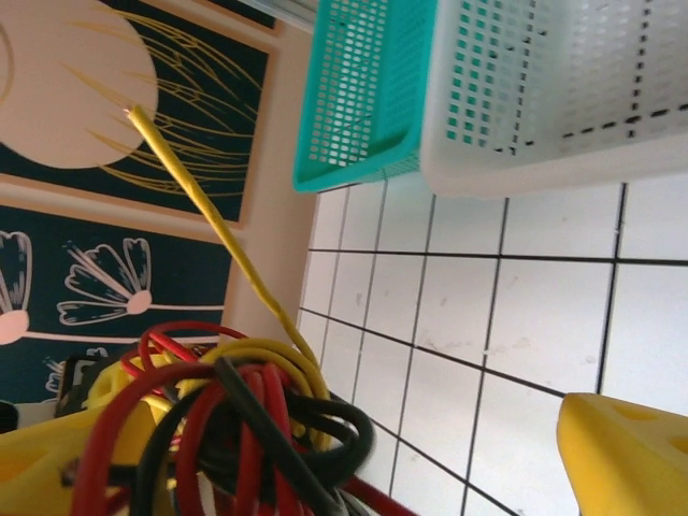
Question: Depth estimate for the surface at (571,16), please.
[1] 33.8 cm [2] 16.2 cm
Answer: [1]

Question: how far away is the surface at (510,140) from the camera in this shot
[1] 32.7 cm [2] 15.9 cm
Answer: [1]

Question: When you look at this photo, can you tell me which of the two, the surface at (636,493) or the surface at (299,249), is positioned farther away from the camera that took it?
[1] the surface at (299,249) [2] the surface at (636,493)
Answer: [1]

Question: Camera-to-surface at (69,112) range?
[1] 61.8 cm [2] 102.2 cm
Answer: [1]

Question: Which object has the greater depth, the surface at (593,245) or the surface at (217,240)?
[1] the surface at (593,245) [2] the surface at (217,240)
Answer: [2]

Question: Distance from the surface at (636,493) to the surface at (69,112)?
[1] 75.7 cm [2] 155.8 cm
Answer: [1]

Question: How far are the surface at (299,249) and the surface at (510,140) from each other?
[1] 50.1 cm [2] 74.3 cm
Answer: [1]

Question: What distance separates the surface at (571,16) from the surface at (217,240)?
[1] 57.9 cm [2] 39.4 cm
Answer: [1]

